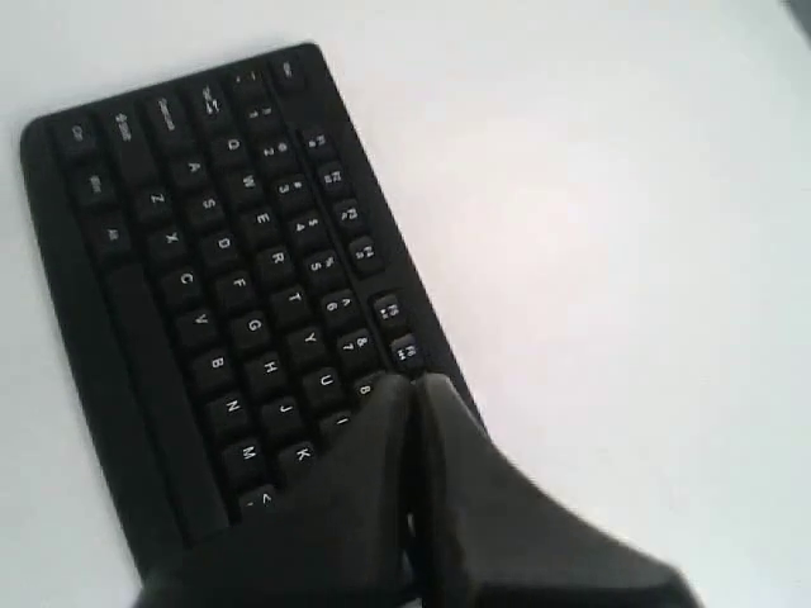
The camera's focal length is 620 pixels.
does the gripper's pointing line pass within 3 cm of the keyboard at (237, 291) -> Nope
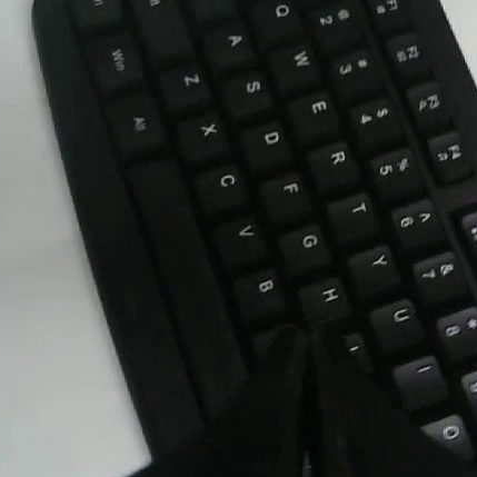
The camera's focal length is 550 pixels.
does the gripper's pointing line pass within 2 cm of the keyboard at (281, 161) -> Nope
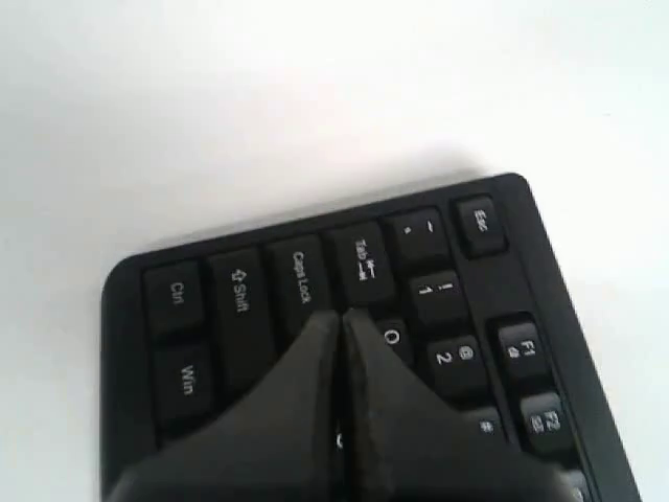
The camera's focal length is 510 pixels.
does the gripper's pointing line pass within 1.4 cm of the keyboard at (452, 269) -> Nope
